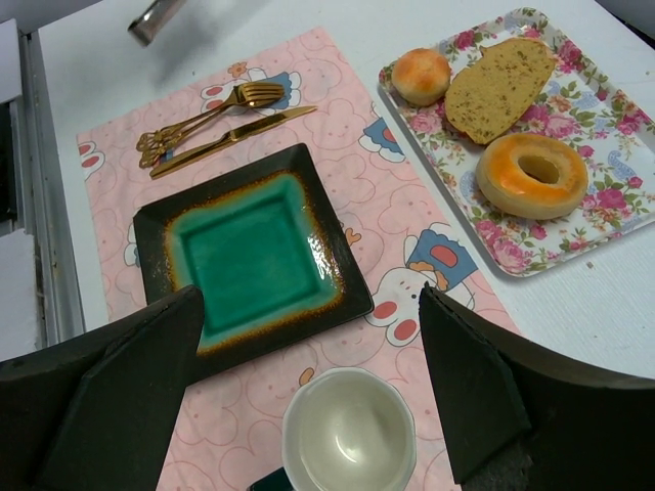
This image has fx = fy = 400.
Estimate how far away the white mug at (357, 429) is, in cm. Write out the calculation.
Physical size ≈ 8.1 cm
Opposite edges: (282, 429), (415, 429)
Size in pixels = 415 - 282 = 133 px
Depth = focal length · physical size / size in pixels = 400 · 8.1 / 133 = 24.4 cm
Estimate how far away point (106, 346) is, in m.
0.086
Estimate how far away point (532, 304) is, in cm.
36.0
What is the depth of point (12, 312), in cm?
44.0
